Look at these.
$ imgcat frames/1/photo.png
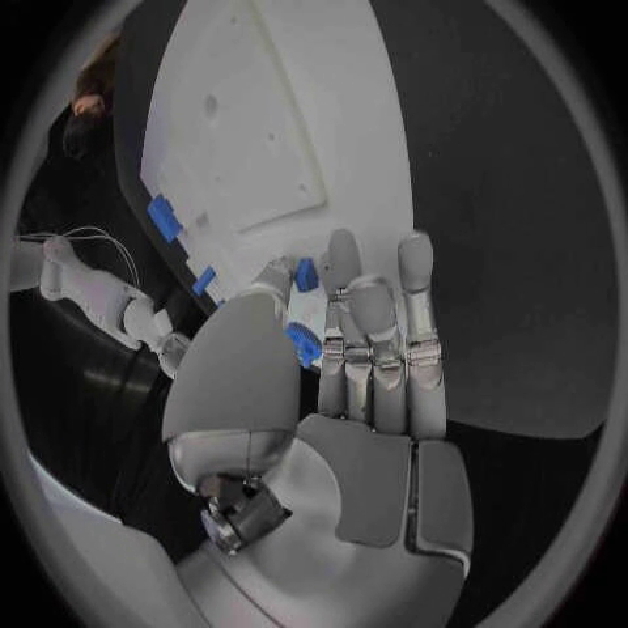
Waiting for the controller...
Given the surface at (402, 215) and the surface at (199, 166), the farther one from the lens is the surface at (199, 166).
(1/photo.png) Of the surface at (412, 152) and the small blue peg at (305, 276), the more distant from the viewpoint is the small blue peg at (305, 276).
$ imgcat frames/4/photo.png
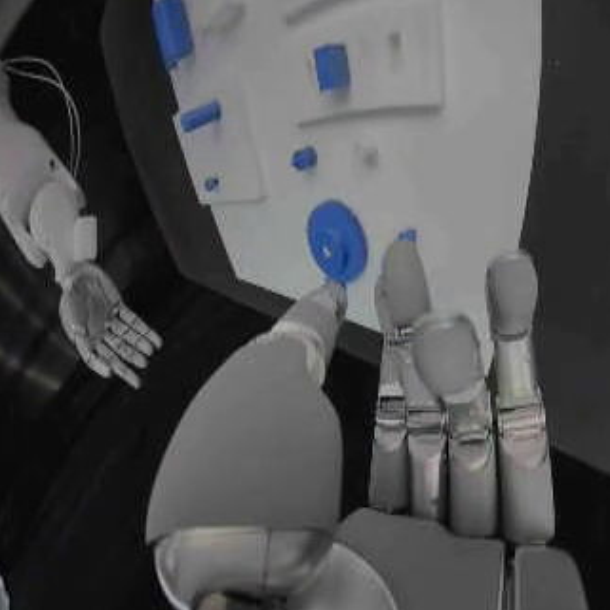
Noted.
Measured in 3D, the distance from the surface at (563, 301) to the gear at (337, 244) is 17.3 cm.
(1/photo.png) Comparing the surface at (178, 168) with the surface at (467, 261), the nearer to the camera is the surface at (467, 261).
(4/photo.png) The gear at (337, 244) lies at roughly 20.8 cm from the camera.
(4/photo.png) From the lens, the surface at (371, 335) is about 27.0 cm away.
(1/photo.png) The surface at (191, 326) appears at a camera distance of 105.0 cm.
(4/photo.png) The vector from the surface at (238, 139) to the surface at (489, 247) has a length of 23.5 cm.
